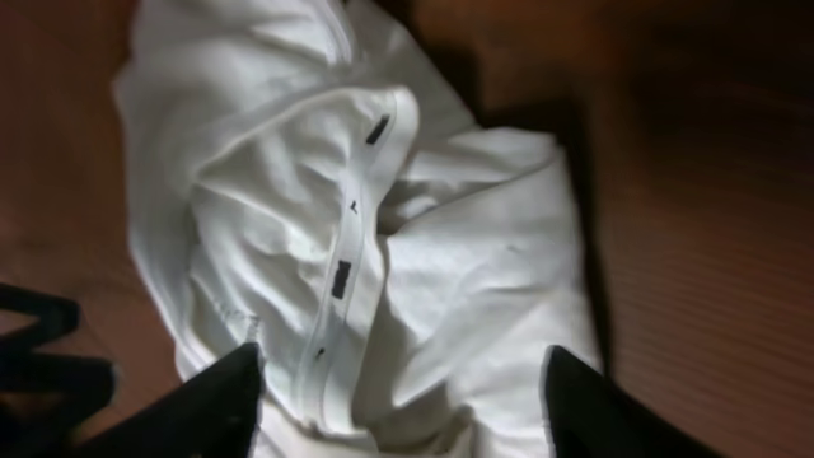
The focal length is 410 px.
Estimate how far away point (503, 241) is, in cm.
13.5
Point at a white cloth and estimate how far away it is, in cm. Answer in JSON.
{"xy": [354, 239], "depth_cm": 15.0}
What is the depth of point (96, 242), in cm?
28.1
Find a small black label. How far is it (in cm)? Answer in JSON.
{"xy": [344, 271], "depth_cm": 15.1}
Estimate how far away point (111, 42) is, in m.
0.237
